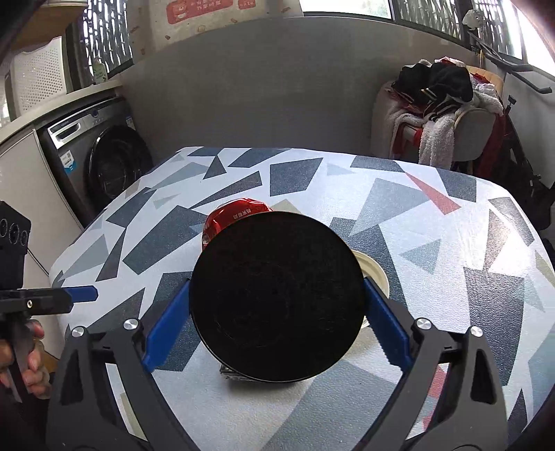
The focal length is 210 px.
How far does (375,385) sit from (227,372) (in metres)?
0.115

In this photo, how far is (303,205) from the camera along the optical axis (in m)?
0.307

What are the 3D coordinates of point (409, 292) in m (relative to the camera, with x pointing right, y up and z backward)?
(0.128, -0.069, -0.172)

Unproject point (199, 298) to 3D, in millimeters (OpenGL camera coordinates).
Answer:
(-45, -44, -112)

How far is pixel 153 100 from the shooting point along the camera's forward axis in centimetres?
87.3

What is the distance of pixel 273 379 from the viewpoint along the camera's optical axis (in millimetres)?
99

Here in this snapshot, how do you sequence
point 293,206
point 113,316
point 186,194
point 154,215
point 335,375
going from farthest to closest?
point 186,194 > point 154,215 > point 293,206 > point 113,316 > point 335,375

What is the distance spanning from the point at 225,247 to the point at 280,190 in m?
0.244

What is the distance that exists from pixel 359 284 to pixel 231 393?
0.440 feet

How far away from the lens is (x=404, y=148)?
0.800m

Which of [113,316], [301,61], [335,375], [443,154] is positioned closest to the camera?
[335,375]

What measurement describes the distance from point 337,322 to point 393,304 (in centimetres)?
3.8

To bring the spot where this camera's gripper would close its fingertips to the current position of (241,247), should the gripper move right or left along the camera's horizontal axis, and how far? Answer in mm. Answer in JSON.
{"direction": "left", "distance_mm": 22}

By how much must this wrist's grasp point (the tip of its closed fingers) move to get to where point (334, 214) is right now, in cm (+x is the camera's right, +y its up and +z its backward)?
(7.5, 4.7, -15.2)

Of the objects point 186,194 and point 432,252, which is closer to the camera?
point 432,252

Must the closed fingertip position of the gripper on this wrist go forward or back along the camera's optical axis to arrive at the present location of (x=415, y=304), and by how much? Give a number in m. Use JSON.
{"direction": "forward", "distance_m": 0.032}

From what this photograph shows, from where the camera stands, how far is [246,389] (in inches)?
5.13

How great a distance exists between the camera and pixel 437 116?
58.4cm

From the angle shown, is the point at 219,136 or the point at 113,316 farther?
the point at 219,136

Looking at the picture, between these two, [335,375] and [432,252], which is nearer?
[335,375]

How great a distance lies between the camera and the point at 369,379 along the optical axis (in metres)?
0.121

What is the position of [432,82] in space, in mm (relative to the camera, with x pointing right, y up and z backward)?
(646, 585, -563)

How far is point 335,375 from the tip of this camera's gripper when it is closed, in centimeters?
9.4

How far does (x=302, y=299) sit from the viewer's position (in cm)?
11.7

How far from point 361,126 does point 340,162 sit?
844mm

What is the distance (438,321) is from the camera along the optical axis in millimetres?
139

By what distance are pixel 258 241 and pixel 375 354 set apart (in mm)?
133
